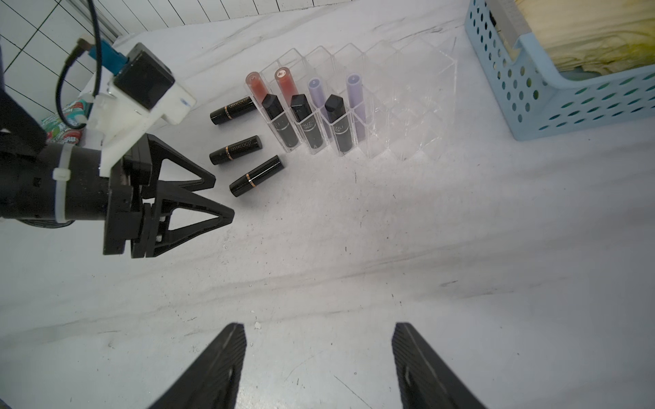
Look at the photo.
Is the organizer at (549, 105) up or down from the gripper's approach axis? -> up
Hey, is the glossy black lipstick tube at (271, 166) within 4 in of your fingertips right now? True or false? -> false
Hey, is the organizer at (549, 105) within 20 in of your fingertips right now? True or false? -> true
